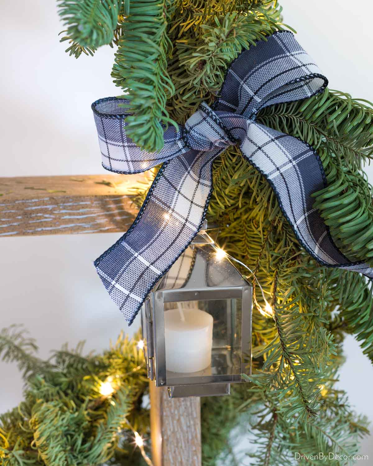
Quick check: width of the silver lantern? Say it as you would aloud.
nine centimetres
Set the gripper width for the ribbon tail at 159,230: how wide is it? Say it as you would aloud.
five centimetres
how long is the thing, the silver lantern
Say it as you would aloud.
fourteen centimetres
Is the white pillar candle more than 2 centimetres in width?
yep
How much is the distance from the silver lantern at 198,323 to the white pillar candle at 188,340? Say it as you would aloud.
two centimetres
